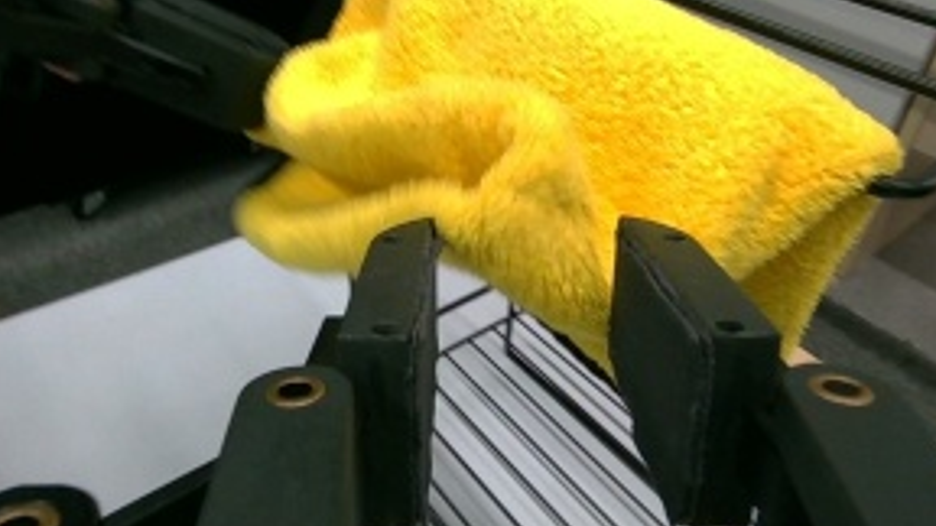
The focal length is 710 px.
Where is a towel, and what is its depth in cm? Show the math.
Pixel: (593, 118)
Endpoints: (282, 62), (847, 250)
Size in the image = √((847 − 282)² + (250 − 62)²) = 595 px
Real size ≈ 13.8 cm
Distance from the camera = focal length × real size / size in the image = 710 × 13.8 / 595 = 16.5 cm
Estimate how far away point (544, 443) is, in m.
0.393
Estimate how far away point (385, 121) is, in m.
0.156
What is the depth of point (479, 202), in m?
0.136
